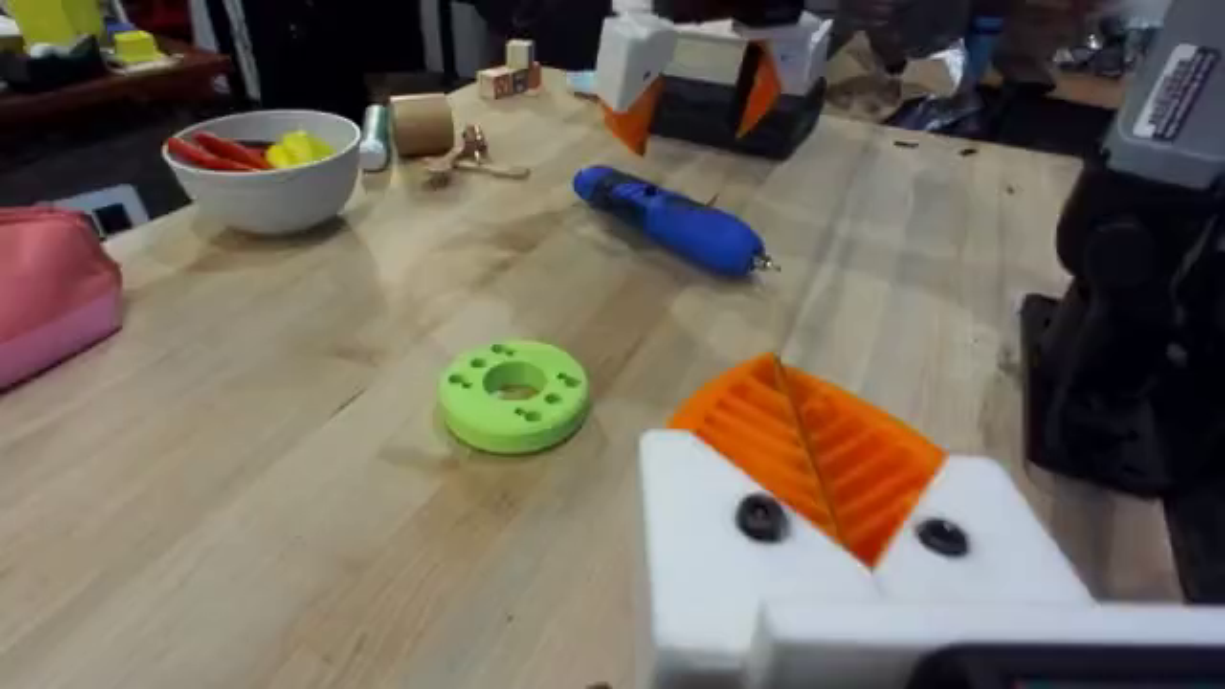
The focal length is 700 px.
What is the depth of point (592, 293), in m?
0.538
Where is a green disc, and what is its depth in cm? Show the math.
Position in the image: (512, 385)
Opposite edges: (441, 397), (588, 397)
Apparent size = 588 - 441 = 147 px
True size ~ 8.5 cm
Depth = focal length * true size / apparent size = 700 * 8.5 / 147 = 40.5 cm
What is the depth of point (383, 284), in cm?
53.8
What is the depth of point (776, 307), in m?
0.533
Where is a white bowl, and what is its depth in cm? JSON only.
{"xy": [278, 201], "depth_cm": 54.8}
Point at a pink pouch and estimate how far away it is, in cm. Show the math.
Position in the image: (62, 284)
Opposite edges: (61, 211), (61, 360)
Apparent size = 360 - 211 = 149 px
True size ~ 9.8 cm
Depth = focal length * true size / apparent size = 700 * 9.8 / 149 = 46.0 cm
